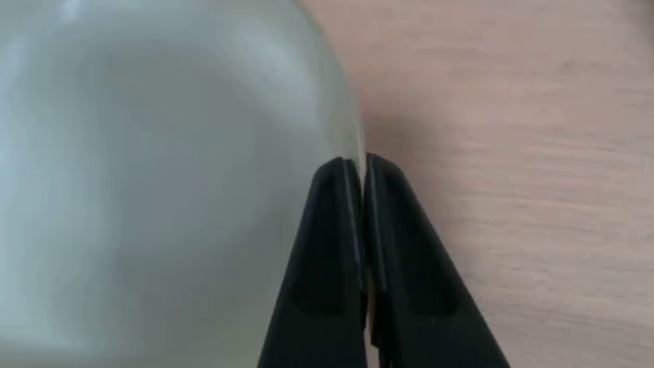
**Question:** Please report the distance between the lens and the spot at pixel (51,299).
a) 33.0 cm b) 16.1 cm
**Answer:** b) 16.1 cm

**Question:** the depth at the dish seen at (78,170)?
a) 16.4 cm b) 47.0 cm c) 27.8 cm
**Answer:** a) 16.4 cm

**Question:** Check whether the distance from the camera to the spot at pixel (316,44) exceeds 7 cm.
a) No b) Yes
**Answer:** b) Yes

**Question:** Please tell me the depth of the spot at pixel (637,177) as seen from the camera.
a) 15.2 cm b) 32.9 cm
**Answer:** a) 15.2 cm

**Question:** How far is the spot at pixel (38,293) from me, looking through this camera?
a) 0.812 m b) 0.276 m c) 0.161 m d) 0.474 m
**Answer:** c) 0.161 m

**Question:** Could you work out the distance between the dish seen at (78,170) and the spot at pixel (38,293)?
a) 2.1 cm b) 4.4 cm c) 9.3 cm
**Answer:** b) 4.4 cm

